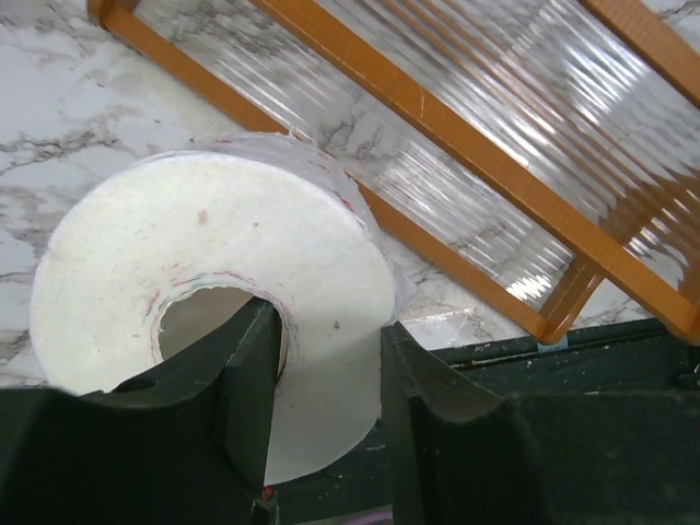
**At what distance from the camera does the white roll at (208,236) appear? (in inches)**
4.9 inches

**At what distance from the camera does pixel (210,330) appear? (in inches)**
5.3 inches

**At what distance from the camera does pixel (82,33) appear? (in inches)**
14.2 inches

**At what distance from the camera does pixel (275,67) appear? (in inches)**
15.1 inches

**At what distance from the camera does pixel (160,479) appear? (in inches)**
2.2 inches

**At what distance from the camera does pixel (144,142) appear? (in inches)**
14.7 inches

